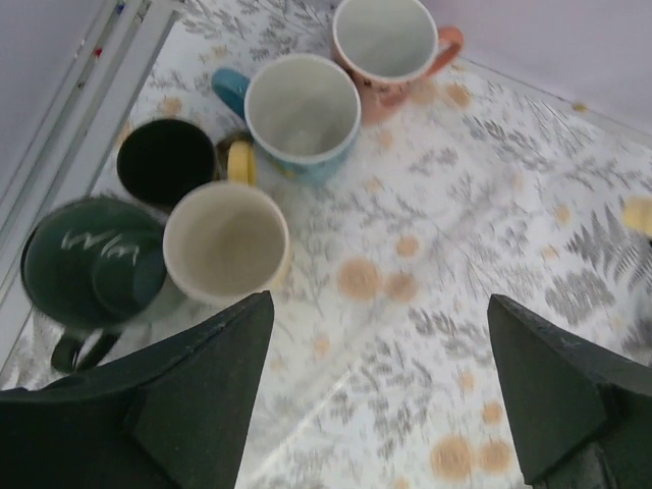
Query: If a gradient fades the image to black at its bottom edge, which of the dark green cup at (89, 265) or the pink cup at (384, 41) would be dimmed more? Answer in JSON.
Result: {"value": "the dark green cup"}
Query: For an arm entering from the left edge of the camera's view, which of the light blue cup at (303, 107) or the black cup at (165, 163) is first in line? Answer in JSON.
Result: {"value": "the black cup"}
Query: If the light blue cup at (303, 107) and the dark green cup at (89, 265) were accidentally swapped, on which side of the light blue cup at (303, 107) would the dark green cup at (89, 265) then be, right or left? Answer in JSON.
Result: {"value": "right"}
Query: Which side edge of the image is the dark green cup at (89, 265) not nearer to than the cream cup at (226, 245), left or right? Answer in JSON.
Result: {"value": "right"}
Query: If a tool sweeps the cream cup at (226, 245) leftward in the camera image, does the cream cup at (226, 245) get closer to the pink cup at (384, 41)? Answer in JSON.
Result: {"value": "no"}
Query: From the camera's view, to catch the black cup at (165, 163) before it topples sideways into the pink cup at (384, 41), put the support on its left or right side? Answer in JSON.
Result: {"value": "right"}
